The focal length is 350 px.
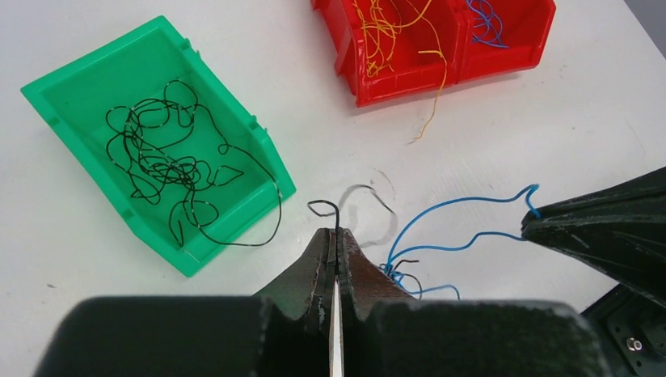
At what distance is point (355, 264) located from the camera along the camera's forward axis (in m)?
0.10

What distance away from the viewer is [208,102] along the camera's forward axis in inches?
13.15

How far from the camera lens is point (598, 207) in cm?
16.7

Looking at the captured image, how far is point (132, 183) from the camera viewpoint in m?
0.30

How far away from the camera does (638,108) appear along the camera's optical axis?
18.66 inches

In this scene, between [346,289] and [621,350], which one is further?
[621,350]

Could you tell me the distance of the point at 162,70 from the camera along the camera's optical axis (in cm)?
33.4

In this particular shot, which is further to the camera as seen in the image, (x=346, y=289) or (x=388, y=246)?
(x=388, y=246)

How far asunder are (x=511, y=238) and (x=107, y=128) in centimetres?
43.1

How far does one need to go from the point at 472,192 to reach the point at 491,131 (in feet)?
0.28

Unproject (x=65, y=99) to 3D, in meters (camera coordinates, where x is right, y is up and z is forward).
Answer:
(-0.210, 0.070, 0.277)

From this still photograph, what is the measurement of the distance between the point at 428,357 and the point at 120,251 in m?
0.35

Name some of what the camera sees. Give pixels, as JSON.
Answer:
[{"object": "black wire", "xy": [322, 205]}]

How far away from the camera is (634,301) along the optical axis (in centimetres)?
39.1

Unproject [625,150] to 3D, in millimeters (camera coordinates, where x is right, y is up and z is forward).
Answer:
(386, 50, 450)

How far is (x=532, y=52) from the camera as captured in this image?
1.351 feet

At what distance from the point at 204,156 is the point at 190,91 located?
0.07 m

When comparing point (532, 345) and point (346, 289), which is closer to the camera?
point (532, 345)
